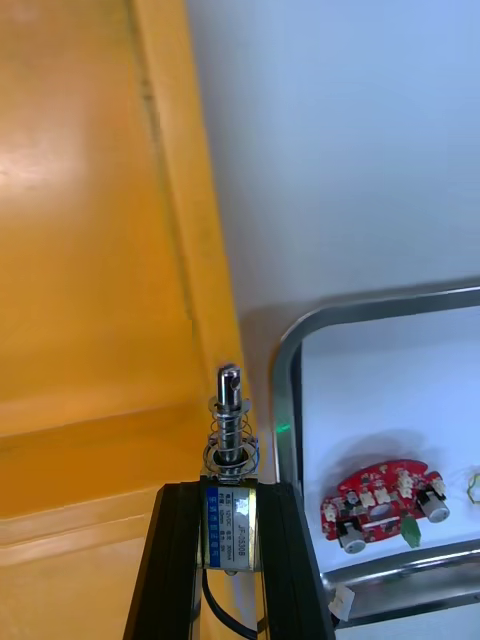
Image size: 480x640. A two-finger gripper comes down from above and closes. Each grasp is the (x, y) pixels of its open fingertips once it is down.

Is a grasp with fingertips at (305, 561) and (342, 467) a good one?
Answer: No

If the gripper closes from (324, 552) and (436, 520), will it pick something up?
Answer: Yes

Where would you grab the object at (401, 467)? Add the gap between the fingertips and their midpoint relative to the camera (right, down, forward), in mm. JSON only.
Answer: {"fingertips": [[335, 543], [368, 445]], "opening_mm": 87, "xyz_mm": [87, 135, 282]}

